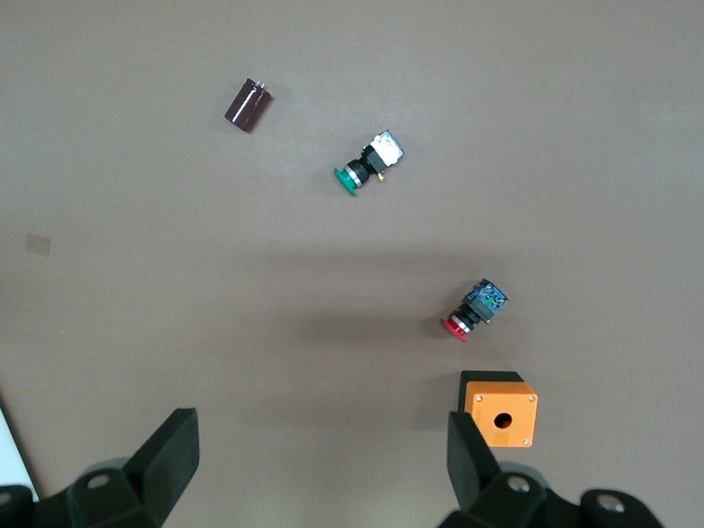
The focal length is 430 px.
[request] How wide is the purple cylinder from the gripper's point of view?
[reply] 3.0 centimeters
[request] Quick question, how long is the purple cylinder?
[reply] 5.2 centimeters
